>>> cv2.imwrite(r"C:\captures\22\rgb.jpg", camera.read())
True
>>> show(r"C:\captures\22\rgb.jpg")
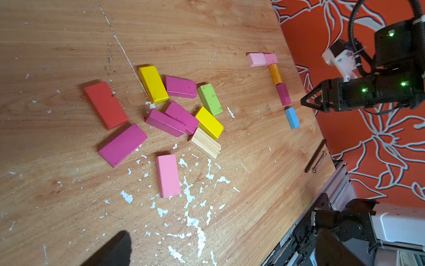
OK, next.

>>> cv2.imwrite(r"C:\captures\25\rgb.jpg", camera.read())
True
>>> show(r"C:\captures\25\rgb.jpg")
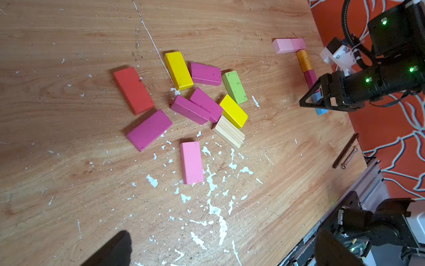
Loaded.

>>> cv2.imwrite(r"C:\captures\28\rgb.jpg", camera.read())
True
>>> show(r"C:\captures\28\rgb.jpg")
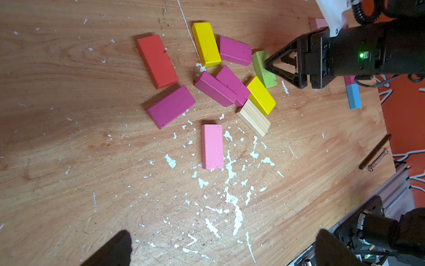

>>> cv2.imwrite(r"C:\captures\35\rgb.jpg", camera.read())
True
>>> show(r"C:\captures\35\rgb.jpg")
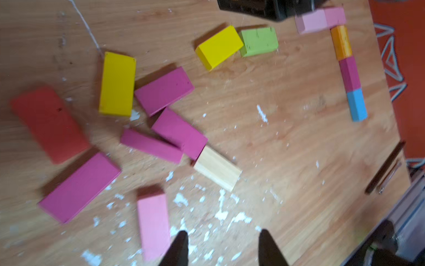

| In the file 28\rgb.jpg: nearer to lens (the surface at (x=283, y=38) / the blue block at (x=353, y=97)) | surface at (x=283, y=38) |
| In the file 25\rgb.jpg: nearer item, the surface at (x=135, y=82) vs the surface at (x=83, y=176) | surface at (x=83, y=176) |
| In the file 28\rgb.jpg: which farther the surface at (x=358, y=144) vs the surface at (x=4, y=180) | surface at (x=358, y=144) |
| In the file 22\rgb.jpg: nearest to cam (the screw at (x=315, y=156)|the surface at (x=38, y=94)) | surface at (x=38, y=94) |
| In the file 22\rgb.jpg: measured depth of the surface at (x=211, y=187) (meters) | 0.341 |
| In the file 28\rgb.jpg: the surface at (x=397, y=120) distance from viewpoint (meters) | 0.542 |
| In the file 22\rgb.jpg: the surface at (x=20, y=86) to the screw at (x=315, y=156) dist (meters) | 0.655 |
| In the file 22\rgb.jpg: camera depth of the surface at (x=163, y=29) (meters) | 0.368 |
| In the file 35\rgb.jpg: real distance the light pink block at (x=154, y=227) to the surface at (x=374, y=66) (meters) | 0.514 |
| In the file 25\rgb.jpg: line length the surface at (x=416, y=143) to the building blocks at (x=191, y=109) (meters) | 0.688 |
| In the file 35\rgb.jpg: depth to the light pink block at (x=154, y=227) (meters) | 0.195 |
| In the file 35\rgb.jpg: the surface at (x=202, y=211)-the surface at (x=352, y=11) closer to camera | surface at (x=202, y=211) |
